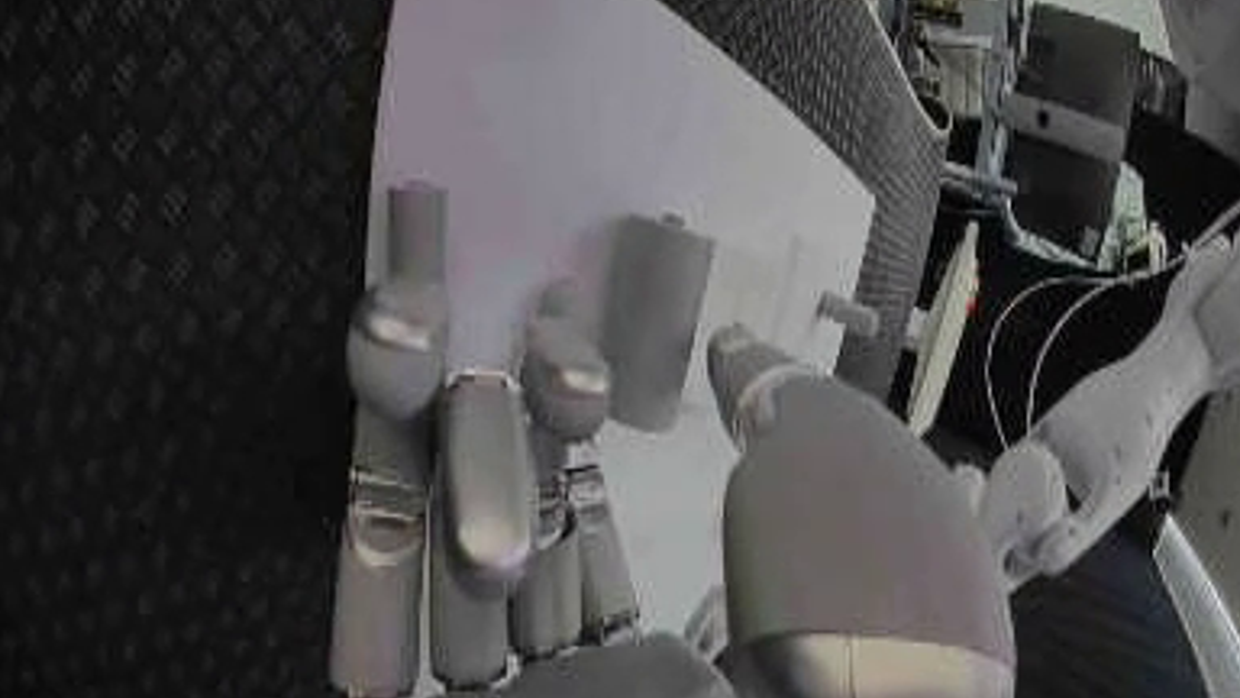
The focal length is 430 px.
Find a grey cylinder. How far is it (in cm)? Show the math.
Location: (657, 282)
Edges: (605, 313), (697, 331)
Size in the image = √((697 − 605)² + (331 − 313)²) = 94 px
Physical size ≈ 3.5 cm
Distance from the camera = focal length × physical size ÷ size in the image = 430 × 3.5 ÷ 94 = 16.0 cm
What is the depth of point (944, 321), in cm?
119.6
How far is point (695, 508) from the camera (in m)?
0.261
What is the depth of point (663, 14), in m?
0.138
